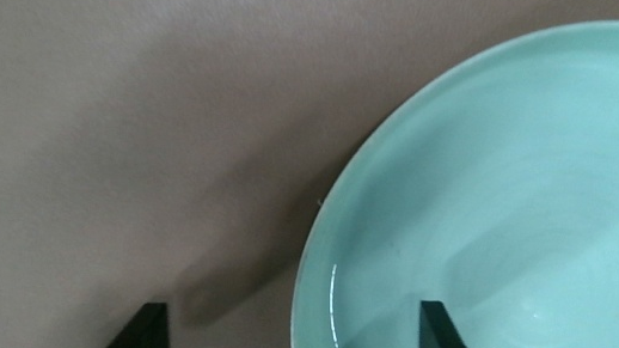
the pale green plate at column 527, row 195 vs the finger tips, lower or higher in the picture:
Higher
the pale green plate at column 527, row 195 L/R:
Right
